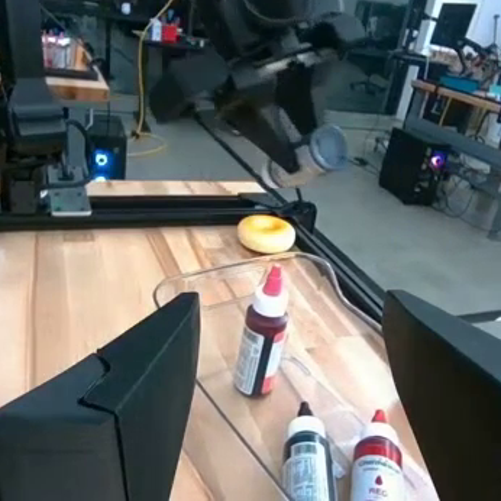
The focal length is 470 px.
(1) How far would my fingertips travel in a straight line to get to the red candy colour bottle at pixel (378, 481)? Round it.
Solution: 26 centimetres
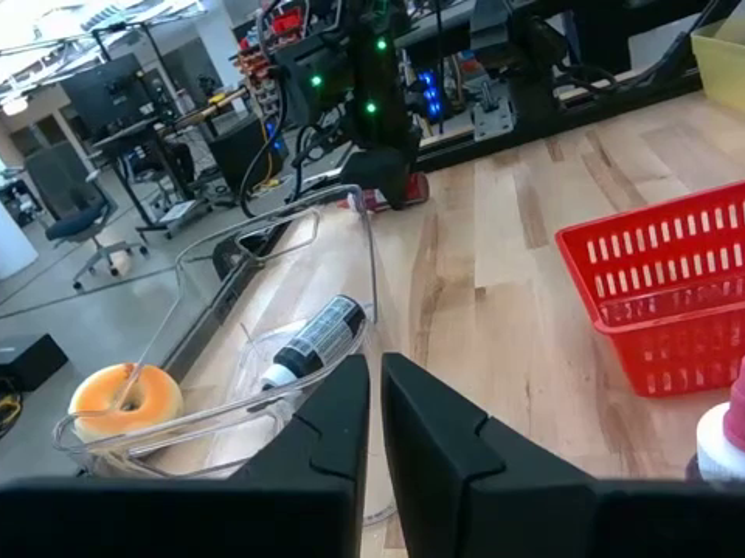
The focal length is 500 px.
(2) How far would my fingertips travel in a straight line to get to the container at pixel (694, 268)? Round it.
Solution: 29 centimetres
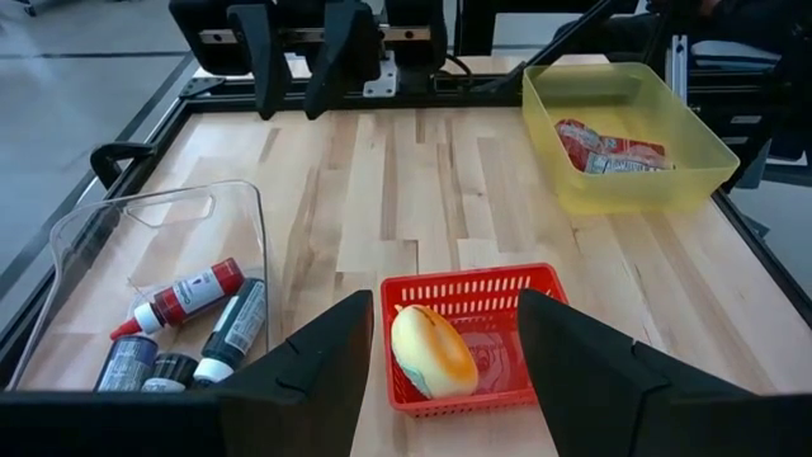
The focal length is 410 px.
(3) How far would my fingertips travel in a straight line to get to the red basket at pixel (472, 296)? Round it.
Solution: 27 centimetres
